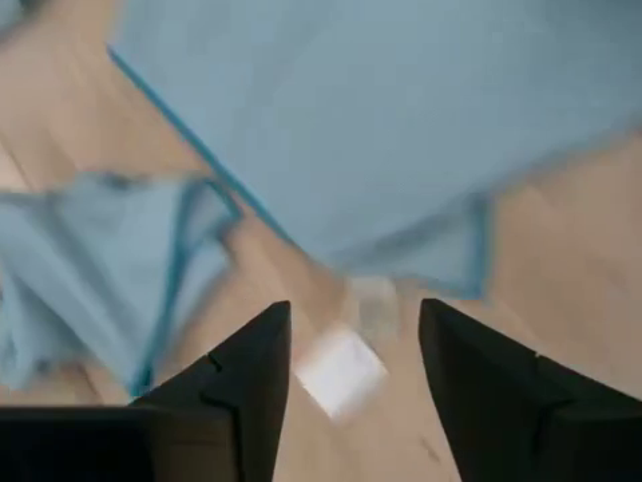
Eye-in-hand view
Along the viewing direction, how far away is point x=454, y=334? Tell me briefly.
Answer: Roughly 3.3 inches from the viewpoint.
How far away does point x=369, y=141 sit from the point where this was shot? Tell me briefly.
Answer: About 9.8 inches.
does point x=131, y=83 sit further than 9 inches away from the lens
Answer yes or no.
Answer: yes
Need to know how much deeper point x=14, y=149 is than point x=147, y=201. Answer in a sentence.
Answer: It's 3.3 inches farther away.
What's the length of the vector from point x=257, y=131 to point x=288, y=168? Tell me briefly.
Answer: ~1.3 inches
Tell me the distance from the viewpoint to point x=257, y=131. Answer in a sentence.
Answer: It's about 10.9 inches away.
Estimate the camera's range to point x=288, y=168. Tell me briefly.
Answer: Roughly 10.6 inches from the viewpoint.
